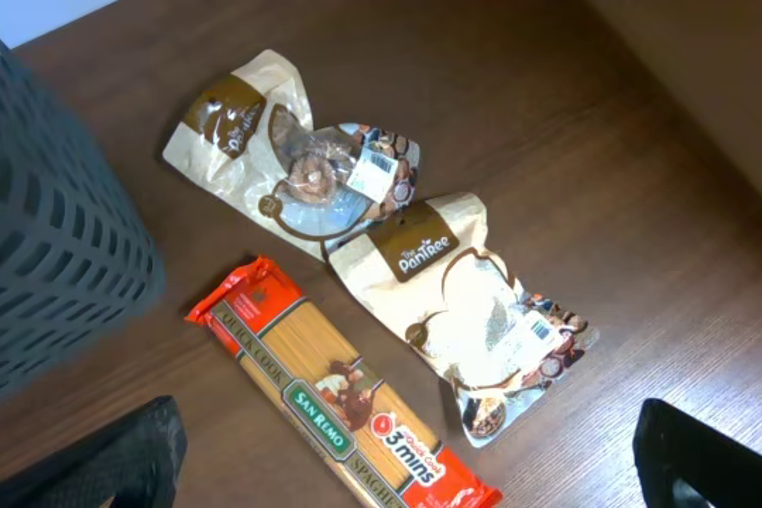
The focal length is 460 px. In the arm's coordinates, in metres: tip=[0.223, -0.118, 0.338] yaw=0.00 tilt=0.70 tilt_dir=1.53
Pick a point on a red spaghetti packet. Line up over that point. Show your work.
Red spaghetti packet: pixel (378, 446)
Where the gripper would land: (397, 391)
Gap right in the image ≈ -0.016 m
Gap up in the image ≈ -0.045 m
Image right, in the arm's axes = (cos(yaw), sin(yaw)) = (cos(0.00), sin(0.00)) = (1.000, 0.000)
Image up, in the arm's axes = (-sin(yaw), cos(yaw)) = (0.000, 1.000)
Move = gap right * image right + gap up * image up = -0.016 * (1.000, 0.000) + (-0.045) * (0.000, 1.000) = (-0.016, -0.045) m
New position = tip + move = (0.223, -0.118) + (-0.016, -0.045) = (0.207, -0.163) m
Distance to move = sqrt((-0.016)^2 + (-0.045)^2) = 0.048 m
Lined up before the move (within 0.02 m)? 0.048 >= 0.02, so no
